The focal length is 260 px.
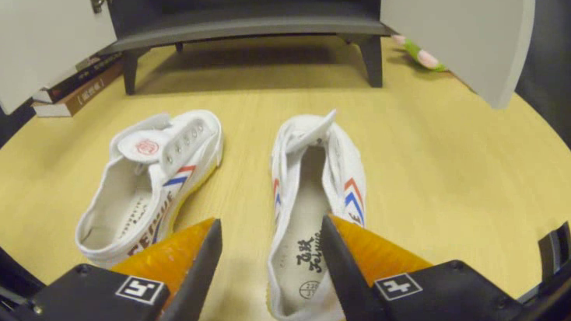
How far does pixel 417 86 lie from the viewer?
38.0 centimetres

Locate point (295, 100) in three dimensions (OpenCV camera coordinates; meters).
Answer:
(0.015, -0.099, 0.356)

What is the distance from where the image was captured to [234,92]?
37.7cm

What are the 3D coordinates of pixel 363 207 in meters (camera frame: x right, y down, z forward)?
(0.059, 0.042, 0.180)

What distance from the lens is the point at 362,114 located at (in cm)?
32.7

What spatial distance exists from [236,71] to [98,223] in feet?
1.240

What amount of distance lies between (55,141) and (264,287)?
429 millimetres

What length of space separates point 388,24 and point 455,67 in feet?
0.522

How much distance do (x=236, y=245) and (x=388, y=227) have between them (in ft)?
0.443

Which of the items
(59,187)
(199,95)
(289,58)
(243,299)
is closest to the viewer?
(243,299)

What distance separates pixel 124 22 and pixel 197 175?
0.381 m

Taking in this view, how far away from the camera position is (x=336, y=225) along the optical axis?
0.142 meters

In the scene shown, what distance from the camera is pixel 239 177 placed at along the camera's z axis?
10.03 inches

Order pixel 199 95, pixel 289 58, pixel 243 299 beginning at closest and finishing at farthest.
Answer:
1. pixel 243 299
2. pixel 199 95
3. pixel 289 58

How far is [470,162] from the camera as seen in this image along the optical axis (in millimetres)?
251

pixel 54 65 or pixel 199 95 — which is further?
pixel 199 95

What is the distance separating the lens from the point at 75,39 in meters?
0.216

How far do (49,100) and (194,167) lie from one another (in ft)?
1.419

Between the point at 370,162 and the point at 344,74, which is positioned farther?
the point at 344,74

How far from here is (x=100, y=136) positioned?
306mm

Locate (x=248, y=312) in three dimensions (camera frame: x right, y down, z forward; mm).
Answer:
(-24, 137, 159)

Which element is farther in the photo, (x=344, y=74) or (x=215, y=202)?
(x=344, y=74)

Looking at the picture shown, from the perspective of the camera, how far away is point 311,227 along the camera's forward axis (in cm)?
20.6
